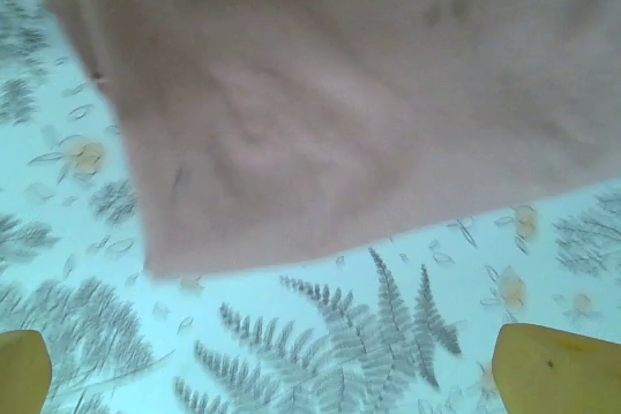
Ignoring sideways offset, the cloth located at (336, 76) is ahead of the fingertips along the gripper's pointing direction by four inches.
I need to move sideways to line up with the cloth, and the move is one inch right.
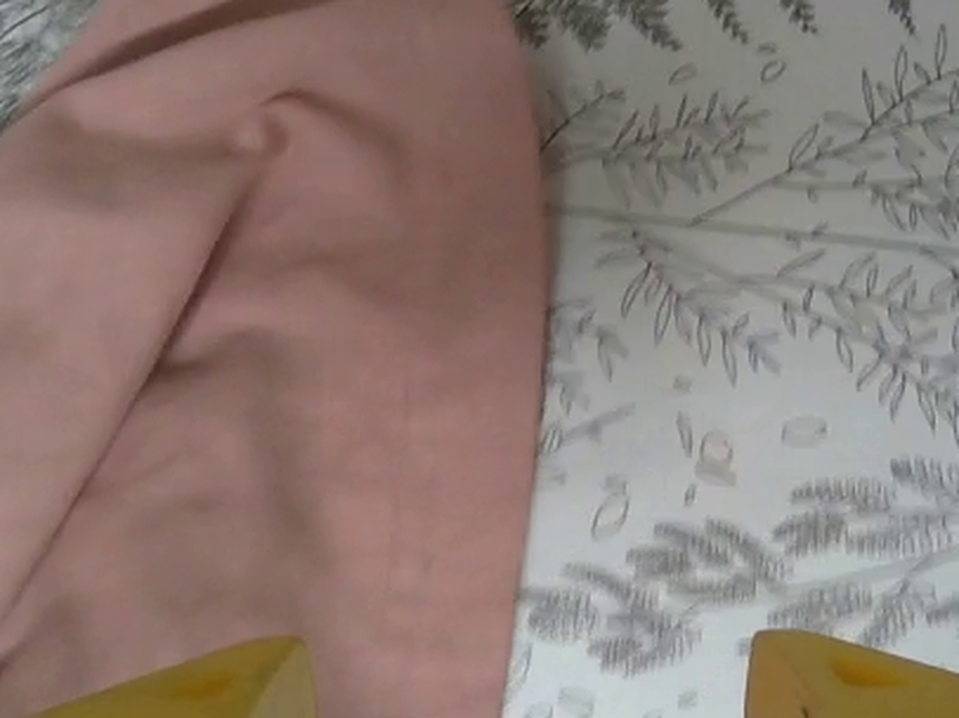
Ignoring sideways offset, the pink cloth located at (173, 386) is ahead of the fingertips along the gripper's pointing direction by four inches.
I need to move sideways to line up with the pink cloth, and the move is three inches left.
